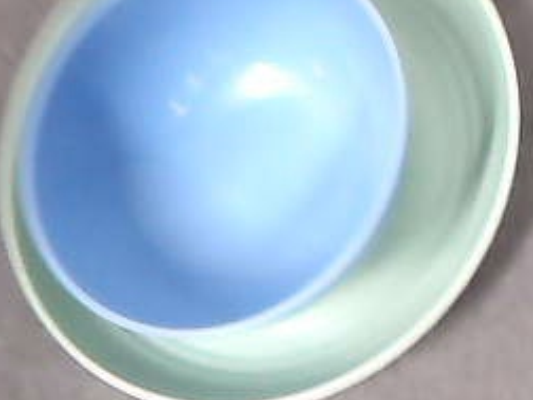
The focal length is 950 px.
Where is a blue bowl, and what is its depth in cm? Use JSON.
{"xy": [216, 128], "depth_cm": 37.4}
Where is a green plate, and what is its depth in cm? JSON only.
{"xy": [284, 365], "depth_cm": 34.4}
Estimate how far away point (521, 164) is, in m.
0.342
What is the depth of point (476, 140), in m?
0.343
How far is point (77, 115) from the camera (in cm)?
34.4
